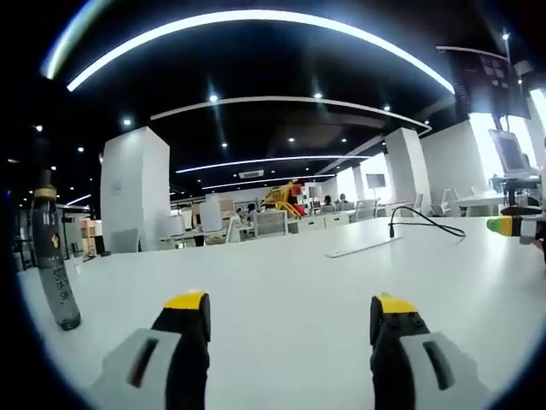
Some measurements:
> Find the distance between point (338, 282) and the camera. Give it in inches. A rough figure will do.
The camera is 12 in from point (338, 282).
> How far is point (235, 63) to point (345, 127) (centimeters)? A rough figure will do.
They're about 321 cm apart.
